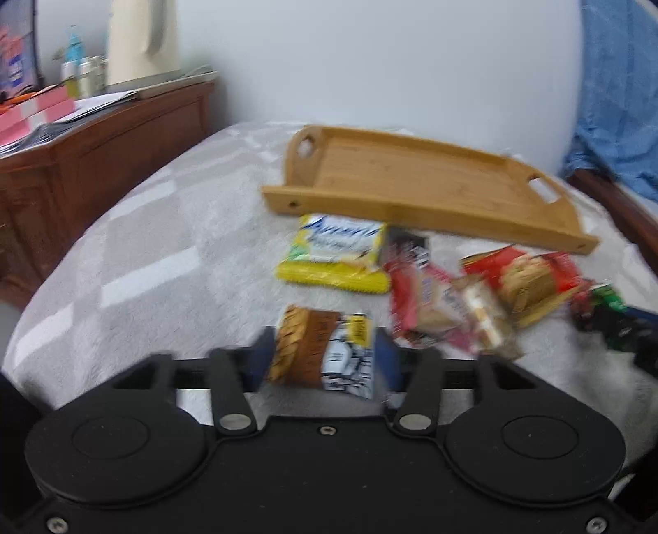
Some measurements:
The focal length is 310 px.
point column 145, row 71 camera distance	40.4 centimeters
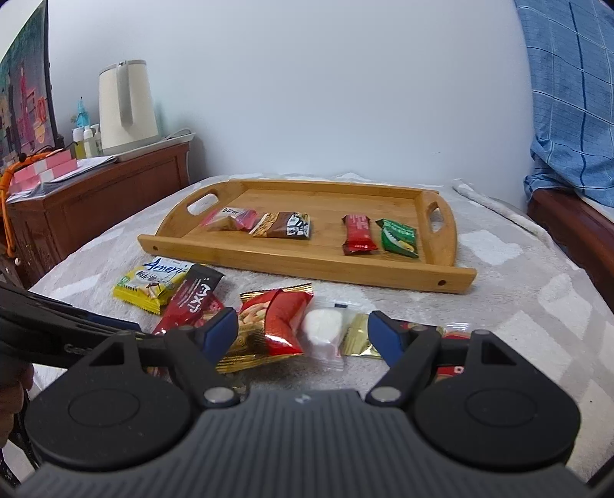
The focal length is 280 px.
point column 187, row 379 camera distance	6.2 centimeters
